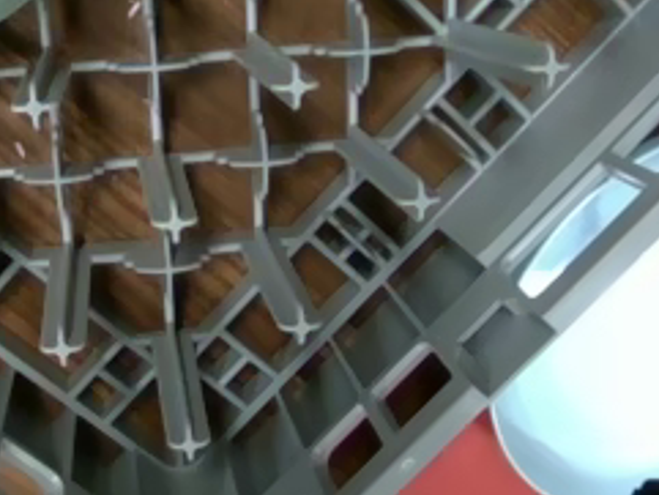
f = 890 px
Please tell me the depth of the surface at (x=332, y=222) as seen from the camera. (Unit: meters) 0.354 meters from the camera.
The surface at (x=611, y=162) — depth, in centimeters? Looks like 29.7 centimeters.
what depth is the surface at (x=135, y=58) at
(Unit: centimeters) I'd estimate 31.9 centimeters.
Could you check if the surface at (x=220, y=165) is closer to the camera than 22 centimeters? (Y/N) N
